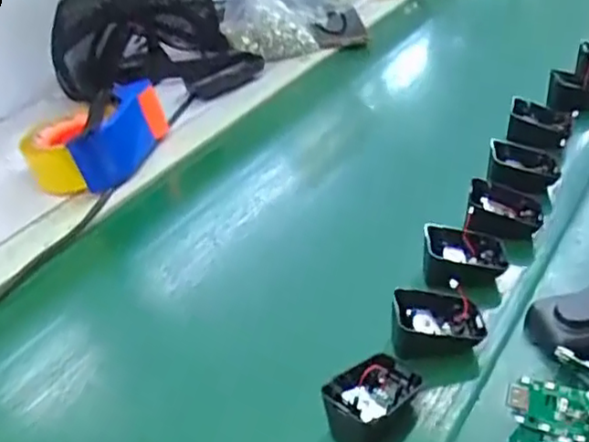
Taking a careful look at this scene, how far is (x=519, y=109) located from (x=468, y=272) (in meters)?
0.255

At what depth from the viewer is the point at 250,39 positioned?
901 millimetres

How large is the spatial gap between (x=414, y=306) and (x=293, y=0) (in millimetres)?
561

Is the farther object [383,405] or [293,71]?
[293,71]

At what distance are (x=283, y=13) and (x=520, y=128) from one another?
0.396 metres

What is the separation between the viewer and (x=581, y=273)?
0.516 metres

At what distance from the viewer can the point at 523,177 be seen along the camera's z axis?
60.8cm

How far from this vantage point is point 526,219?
22.25 inches

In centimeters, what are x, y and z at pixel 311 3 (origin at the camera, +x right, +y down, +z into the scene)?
(2.5, -30.5, 88.0)

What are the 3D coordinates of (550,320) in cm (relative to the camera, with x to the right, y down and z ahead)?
(18.4, 7.1, 44.6)

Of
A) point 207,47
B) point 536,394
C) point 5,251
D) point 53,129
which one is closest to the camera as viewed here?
point 536,394

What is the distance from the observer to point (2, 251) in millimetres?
619

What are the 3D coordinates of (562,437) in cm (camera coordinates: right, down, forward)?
(16.6, 13.5, 38.3)

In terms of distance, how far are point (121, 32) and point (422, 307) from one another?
0.640 meters

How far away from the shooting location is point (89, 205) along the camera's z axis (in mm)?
645

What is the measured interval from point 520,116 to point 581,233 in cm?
16.3

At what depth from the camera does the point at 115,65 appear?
0.938m

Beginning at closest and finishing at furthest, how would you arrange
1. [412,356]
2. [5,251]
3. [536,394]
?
1. [536,394]
2. [412,356]
3. [5,251]

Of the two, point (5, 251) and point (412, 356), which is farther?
point (5, 251)

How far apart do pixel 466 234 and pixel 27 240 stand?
41.6cm

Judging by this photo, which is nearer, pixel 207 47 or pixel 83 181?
pixel 83 181

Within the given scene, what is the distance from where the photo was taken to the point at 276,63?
90.2 centimetres

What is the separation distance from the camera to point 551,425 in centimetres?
38.6
